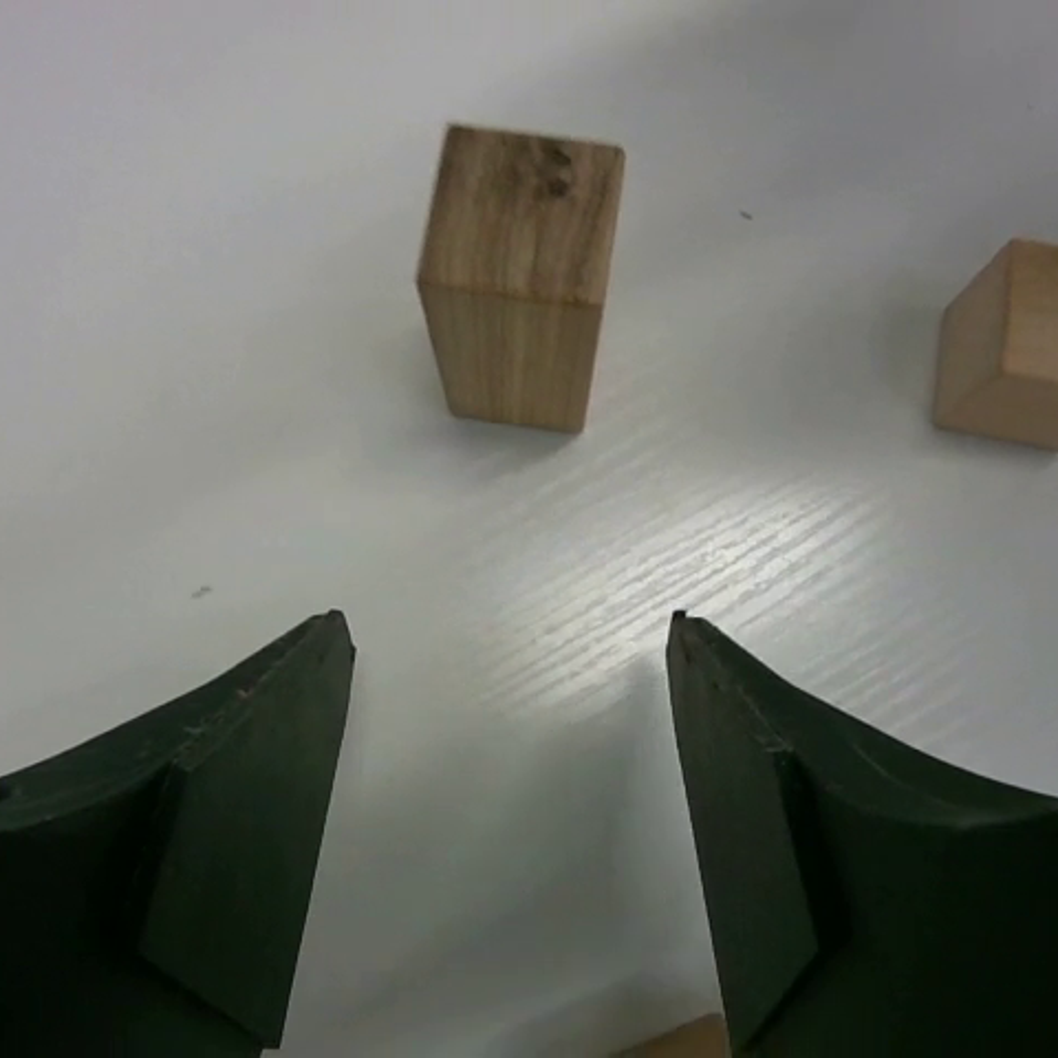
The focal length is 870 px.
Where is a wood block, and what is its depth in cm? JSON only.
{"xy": [519, 243], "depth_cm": 13.4}
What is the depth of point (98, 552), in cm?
18.0
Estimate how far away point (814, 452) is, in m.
0.188
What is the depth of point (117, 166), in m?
0.202
